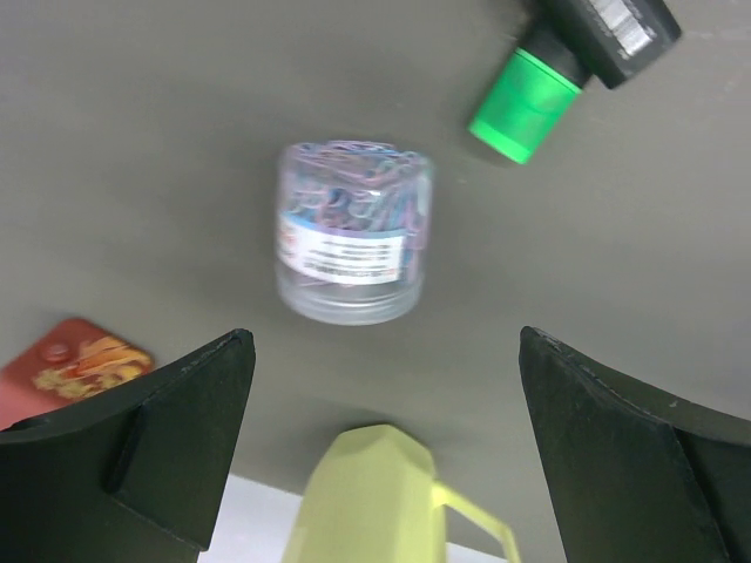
what sideways move puts the gripper in line with the green highlighter? Roughly is fine.
Right 54 mm
With 16 mm more along my pointing direction, would I still be short of the red card? Write 1 for yes and 0 for no.
1
what's the side-to-side gap from the fingers to the red card
Roughly is fine.
Left 162 mm
The green highlighter: how far in front of the fingers, along the direction the hand points? Roughly is fine.
About 74 mm
